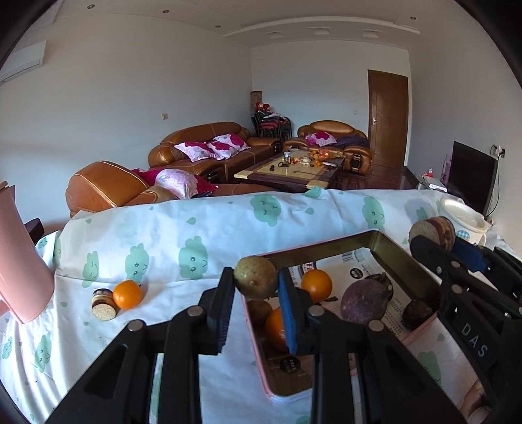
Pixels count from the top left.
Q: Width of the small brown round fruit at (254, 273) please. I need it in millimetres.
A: 23
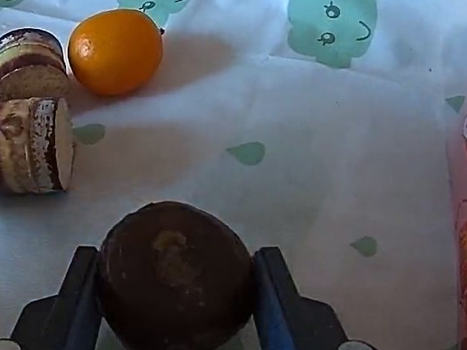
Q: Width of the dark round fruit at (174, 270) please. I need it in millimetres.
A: 36
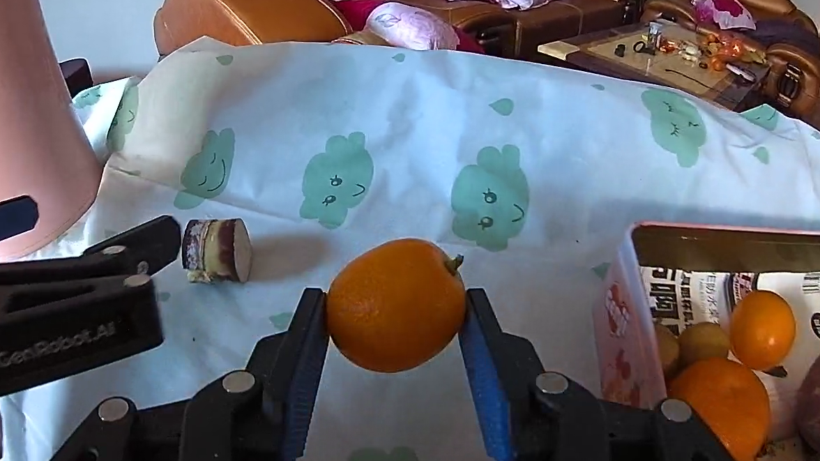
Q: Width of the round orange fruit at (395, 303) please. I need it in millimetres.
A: 36
